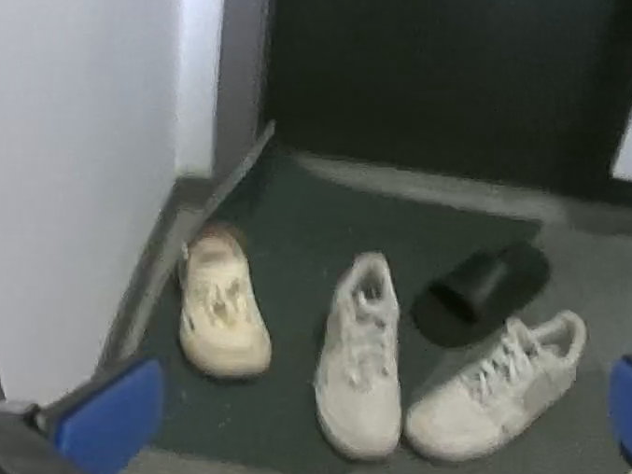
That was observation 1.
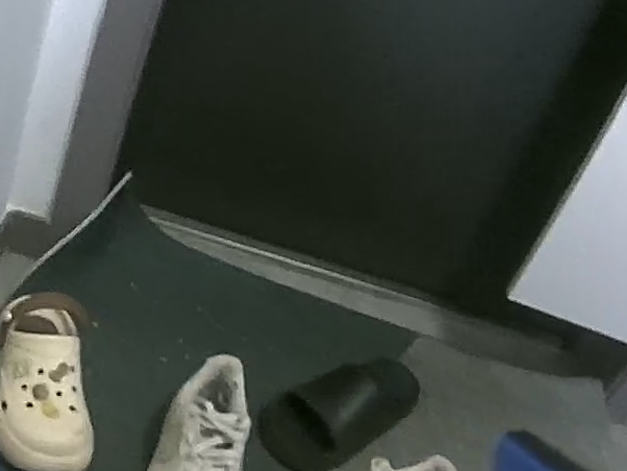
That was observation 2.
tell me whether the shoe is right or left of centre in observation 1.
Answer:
Right
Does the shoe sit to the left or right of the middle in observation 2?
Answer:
Left
